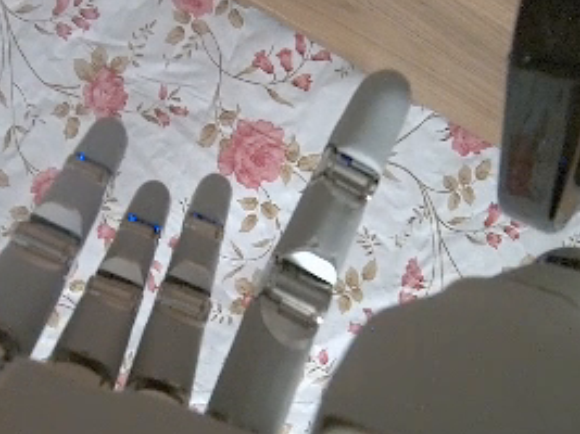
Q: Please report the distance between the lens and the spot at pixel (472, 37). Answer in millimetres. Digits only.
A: 511
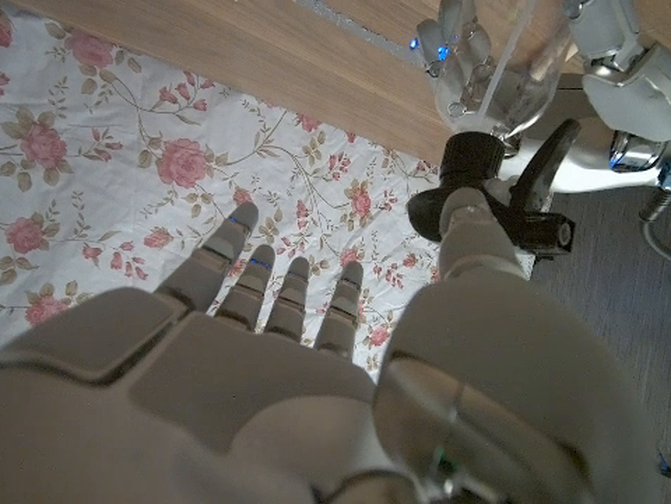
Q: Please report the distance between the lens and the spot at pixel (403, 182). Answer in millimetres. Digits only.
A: 789
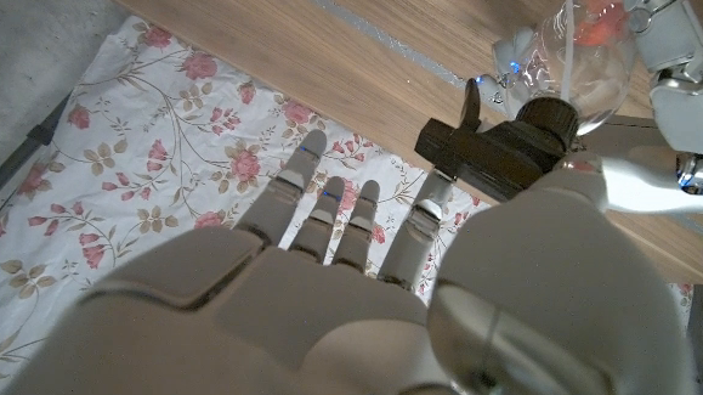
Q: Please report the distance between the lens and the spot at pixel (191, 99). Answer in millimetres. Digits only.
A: 567
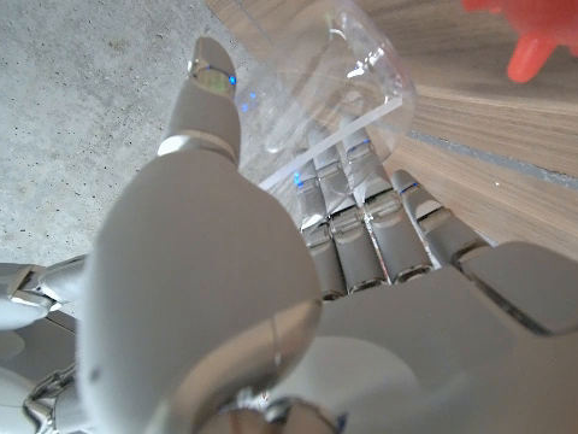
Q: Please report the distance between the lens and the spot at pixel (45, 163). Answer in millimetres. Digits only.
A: 646
